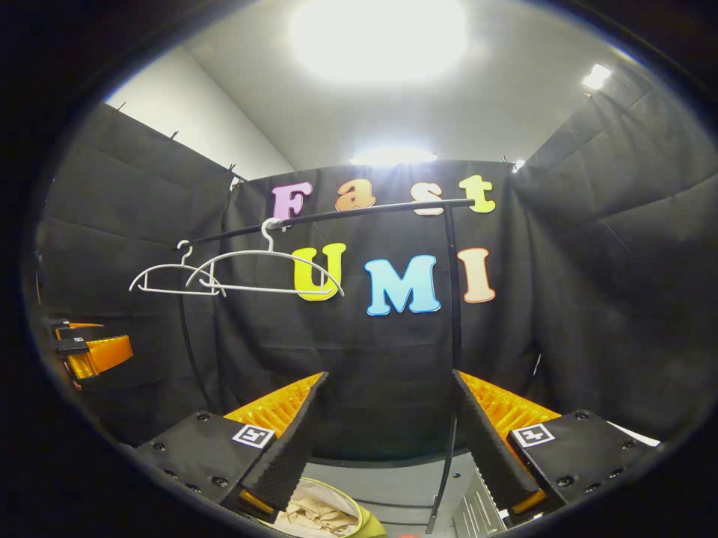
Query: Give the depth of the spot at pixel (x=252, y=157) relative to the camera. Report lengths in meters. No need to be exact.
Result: Around 2.30 m.
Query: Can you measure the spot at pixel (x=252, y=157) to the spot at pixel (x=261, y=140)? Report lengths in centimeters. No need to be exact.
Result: ~31 cm
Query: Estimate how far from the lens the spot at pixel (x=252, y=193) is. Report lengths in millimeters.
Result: It's about 1401 mm away.
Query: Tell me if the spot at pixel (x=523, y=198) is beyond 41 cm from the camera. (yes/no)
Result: yes
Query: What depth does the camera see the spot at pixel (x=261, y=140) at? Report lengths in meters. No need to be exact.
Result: Somewhere near 2.36 m.
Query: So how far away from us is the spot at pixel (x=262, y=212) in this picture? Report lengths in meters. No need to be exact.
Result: Roughly 1.35 m from the viewpoint.
